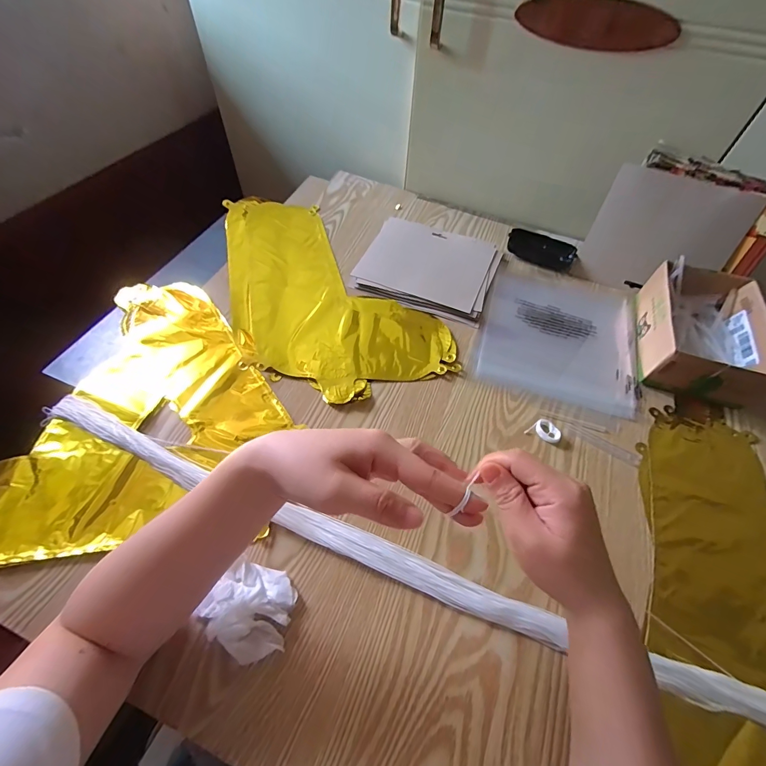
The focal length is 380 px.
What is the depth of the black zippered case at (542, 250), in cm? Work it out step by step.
Edge pixels: (507, 239), (573, 262)
Physical size ≈ 11.8 cm
Apparent size = √((573 − 507)² + (262 − 239)²) = 70 px
Distance from the camera = focal length × physical size / apparent size = 380 × 11.8 / 70 = 64.1 cm
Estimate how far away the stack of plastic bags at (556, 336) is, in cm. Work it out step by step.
Edge pixels: (482, 324), (635, 358)
Physical size ≈ 23.0 cm
Apparent size = √((635 − 482)² + (358 − 324)²) = 157 px
Distance from the camera = focal length × physical size / apparent size = 380 × 23.0 / 157 = 55.7 cm
